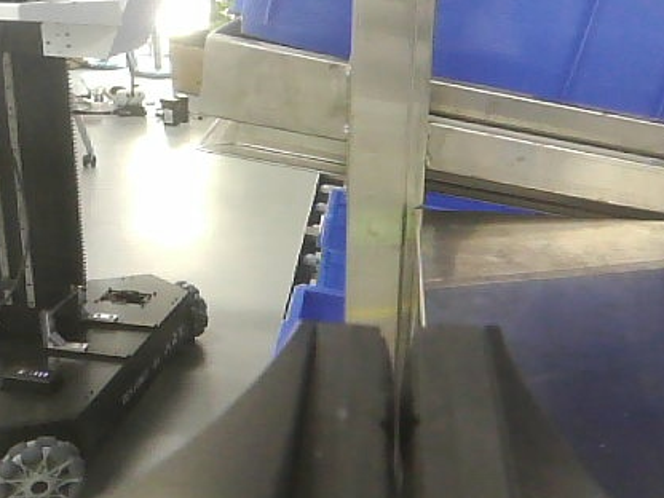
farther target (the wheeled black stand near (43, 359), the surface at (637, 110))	wheeled black stand near (43, 359)
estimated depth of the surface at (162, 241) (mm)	2470
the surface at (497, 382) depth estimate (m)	0.095
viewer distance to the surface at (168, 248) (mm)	2430
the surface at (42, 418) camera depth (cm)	134.0
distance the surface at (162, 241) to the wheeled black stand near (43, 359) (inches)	39.1
